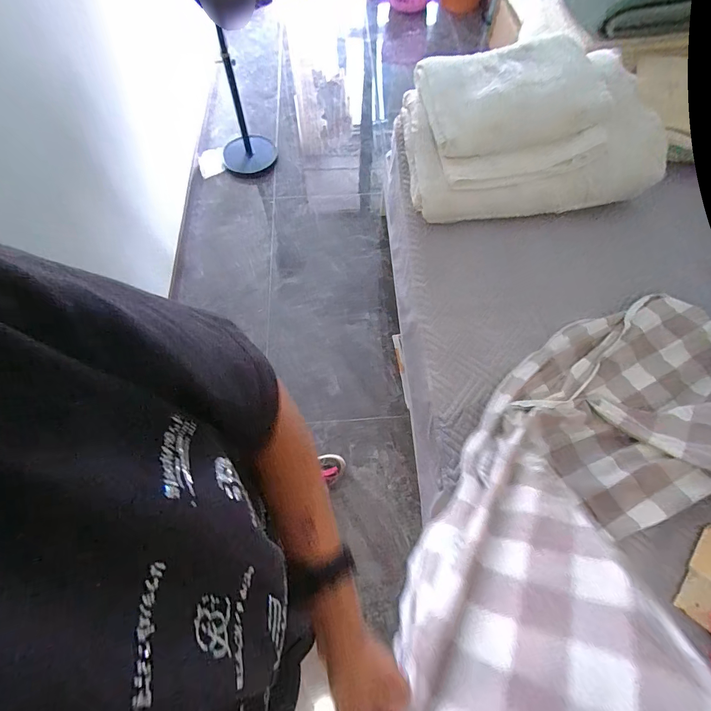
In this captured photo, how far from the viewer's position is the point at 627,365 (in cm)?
89.6

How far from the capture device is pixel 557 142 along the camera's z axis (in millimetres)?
949

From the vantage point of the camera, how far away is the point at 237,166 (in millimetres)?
2041

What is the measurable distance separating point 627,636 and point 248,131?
8.949 feet

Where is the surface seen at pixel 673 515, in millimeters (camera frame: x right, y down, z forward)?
(652, 329, 745)

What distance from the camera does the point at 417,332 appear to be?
3.420 ft

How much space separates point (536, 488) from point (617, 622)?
0.743ft

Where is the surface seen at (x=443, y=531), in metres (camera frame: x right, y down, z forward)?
(0.153, 0.304, 0.627)

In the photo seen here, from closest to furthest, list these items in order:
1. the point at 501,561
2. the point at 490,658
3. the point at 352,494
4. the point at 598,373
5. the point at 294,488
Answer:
the point at 294,488, the point at 490,658, the point at 501,561, the point at 598,373, the point at 352,494

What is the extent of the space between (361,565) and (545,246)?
1192 mm

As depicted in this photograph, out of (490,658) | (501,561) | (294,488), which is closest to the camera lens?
(294,488)

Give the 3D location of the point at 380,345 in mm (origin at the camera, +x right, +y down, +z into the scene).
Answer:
(108, -42, 1583)

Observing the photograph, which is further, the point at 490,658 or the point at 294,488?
the point at 490,658

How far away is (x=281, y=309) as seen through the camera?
5.442 feet

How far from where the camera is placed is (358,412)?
4.788 ft

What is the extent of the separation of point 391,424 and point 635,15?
4.874ft

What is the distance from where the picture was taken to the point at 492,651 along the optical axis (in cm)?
42.4

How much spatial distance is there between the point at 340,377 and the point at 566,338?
0.858m

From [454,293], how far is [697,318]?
600 mm

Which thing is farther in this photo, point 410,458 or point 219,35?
point 219,35

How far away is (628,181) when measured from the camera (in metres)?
1.002

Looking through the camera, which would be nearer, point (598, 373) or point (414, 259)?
point (598, 373)

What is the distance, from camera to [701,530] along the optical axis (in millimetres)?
752
